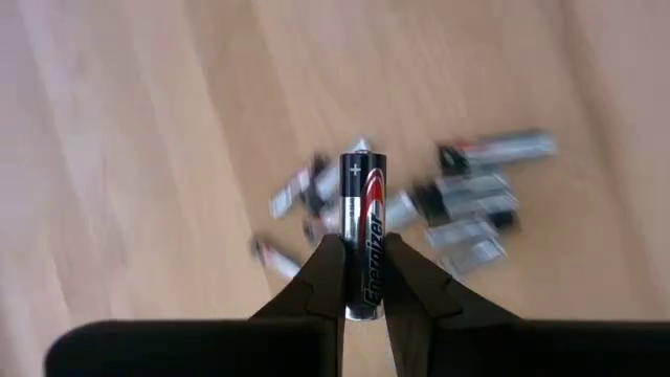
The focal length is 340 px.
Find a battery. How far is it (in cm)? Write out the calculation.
Location: (361, 163)
Edges: (361, 320), (363, 151)
Size in the image = √((363 − 361)² + (320 − 151)²) = 169 px
Physical size ≈ 4.6 cm
Distance from the camera = focal length × physical size / size in the image = 340 × 4.6 / 169 = 9.3 cm
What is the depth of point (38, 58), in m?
0.271
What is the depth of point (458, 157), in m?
0.171
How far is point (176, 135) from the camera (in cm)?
23.2
